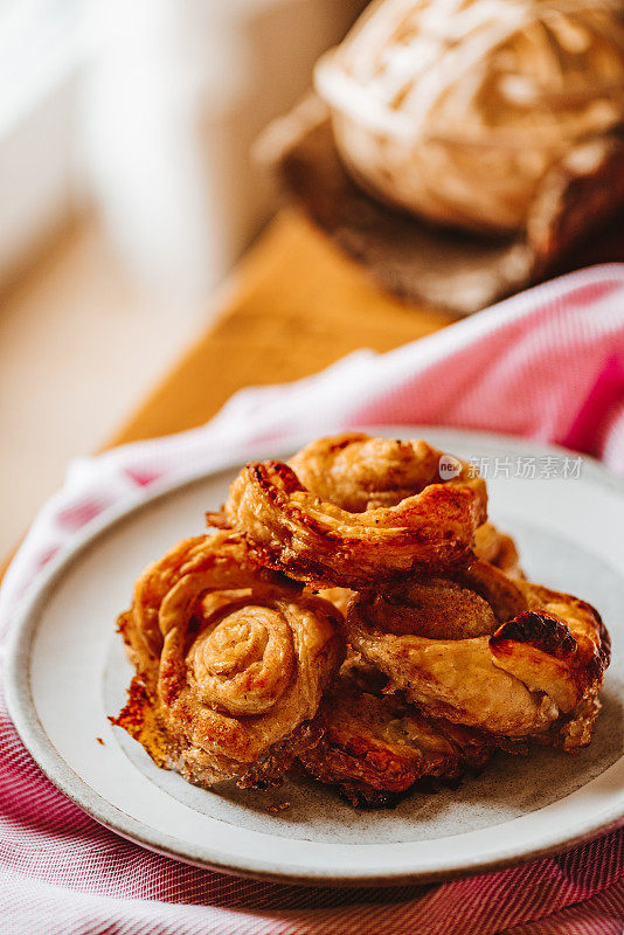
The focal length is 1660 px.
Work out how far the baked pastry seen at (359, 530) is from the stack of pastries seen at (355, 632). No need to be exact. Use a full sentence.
The baked pastry seen at (359, 530) and the stack of pastries seen at (355, 632) sit about 3 centimetres from each other.
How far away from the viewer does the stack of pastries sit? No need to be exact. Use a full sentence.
The image puts the stack of pastries at a depth of 52 centimetres.
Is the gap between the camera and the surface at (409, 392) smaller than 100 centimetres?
yes
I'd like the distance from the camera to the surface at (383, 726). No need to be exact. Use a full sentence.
The camera sees the surface at (383, 726) at a depth of 52 centimetres.
